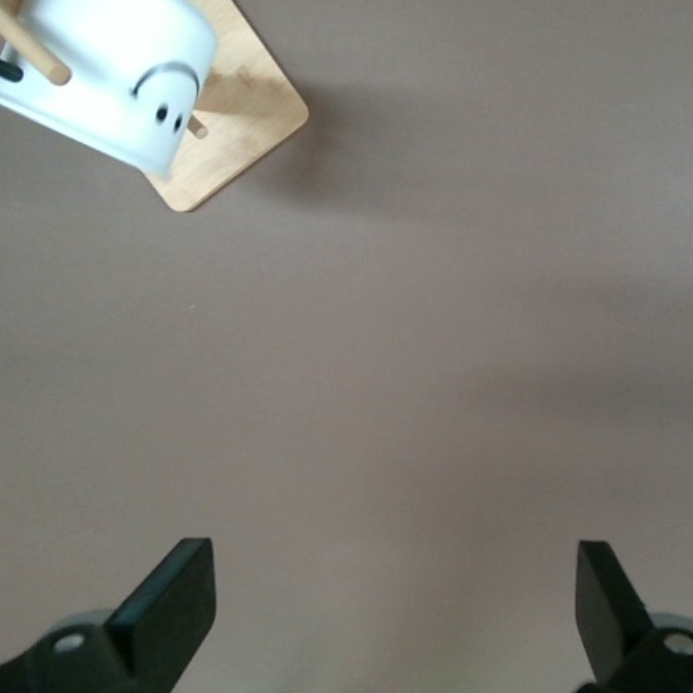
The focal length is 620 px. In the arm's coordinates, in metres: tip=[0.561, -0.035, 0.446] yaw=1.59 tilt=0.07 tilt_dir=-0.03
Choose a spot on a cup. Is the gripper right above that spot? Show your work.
Cup: pixel (107, 53)
Where the gripper would land: (426, 331)
Gap right in the picture ~ -0.145 m
Gap up in the picture ~ 0.181 m
Picture right, in the arm's axes = (cos(yaw), sin(yaw)) = (cos(1.59), sin(1.59)) = (-0.019, 1.000)
Picture up, in the arm's axes = (-sin(yaw), cos(yaw)) = (-1.000, -0.019)
Move = gap right * picture right + gap up * picture up = -0.145 * (-0.019, 1.000) + 0.181 * (-1.000, -0.019) = (-0.178, -0.148) m
New position = tip + move = (0.561, -0.035) + (-0.178, -0.148) = (0.383, -0.183) m
Distance to move = sqrt((-0.178)**2 + (-0.148)**2) = 0.231 m
Lined up (within 0.02 m)? 0.231 >= 0.02, so no
